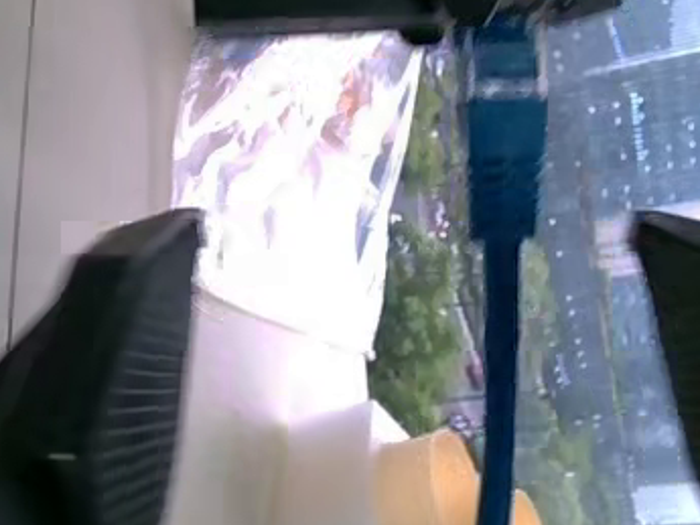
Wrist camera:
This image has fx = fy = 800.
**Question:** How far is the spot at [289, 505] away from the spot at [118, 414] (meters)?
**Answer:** 0.355 m

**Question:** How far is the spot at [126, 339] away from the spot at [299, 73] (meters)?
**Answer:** 0.381 m

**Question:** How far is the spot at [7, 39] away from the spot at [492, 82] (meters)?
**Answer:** 0.214 m

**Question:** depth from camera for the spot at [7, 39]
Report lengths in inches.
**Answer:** 10.1 in

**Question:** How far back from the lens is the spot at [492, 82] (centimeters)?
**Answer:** 9.7 cm

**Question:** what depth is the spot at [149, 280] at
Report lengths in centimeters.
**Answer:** 7.5 cm

